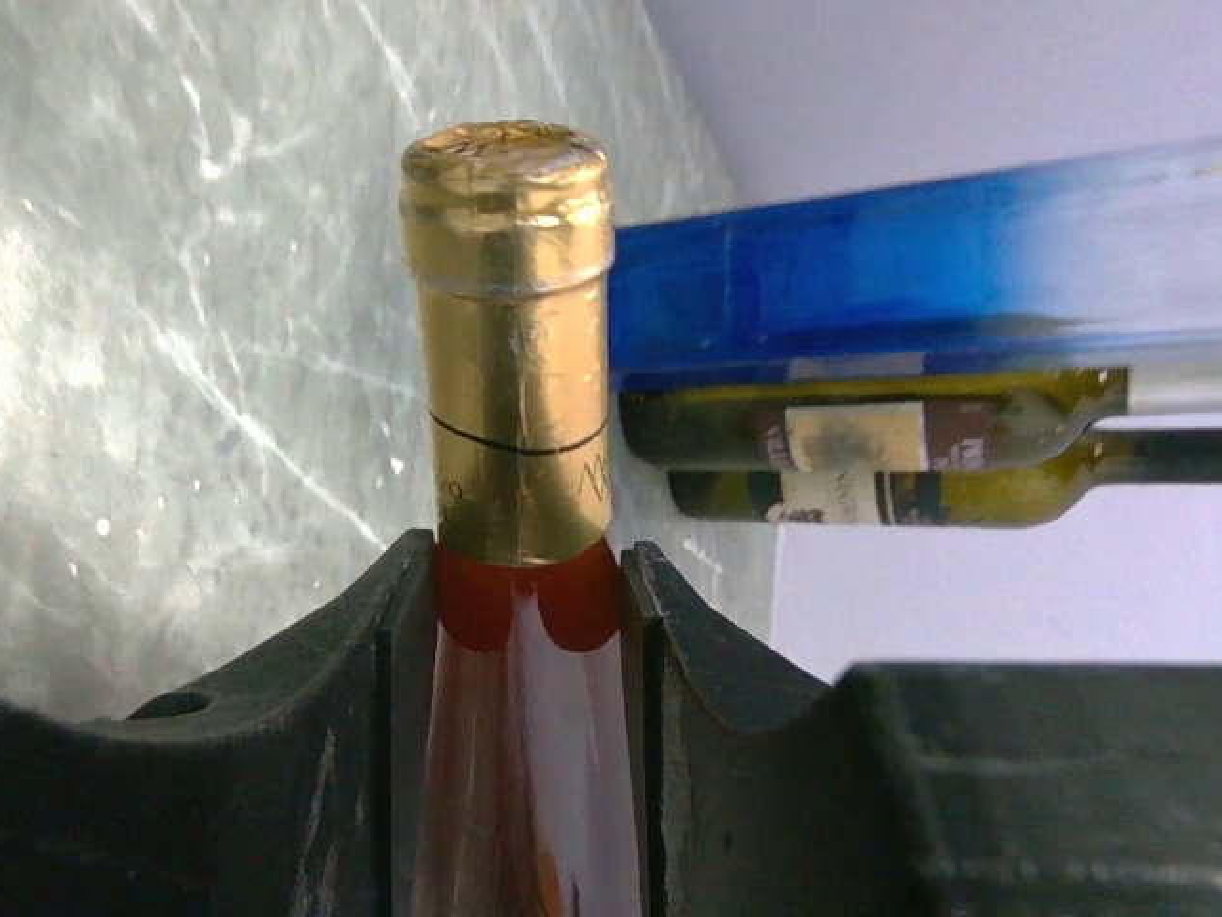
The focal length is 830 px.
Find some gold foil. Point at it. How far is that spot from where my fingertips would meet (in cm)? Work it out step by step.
Where the fingertips would meet: at (536, 559), depth: about 14.9 cm
Gold foil: at (505, 182), depth: about 9.9 cm
Ahead = object depth - fingertip depth = 9.9 - 14.9 = -5.0 cm
Right of the fingertips: about -0.2 cm
Down from the fingertips: about -5.1 cm
Distance = sqrt(ahead^2 + right^2 + down^2) = sqrt((-5.0)^2 + (-0.2)^2 + (-5.1)^2) = 7.1 cm
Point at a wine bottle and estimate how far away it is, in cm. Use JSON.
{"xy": [527, 831], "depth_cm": 12.8}
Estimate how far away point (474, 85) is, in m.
0.318
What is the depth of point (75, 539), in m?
0.180
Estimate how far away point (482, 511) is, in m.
0.124
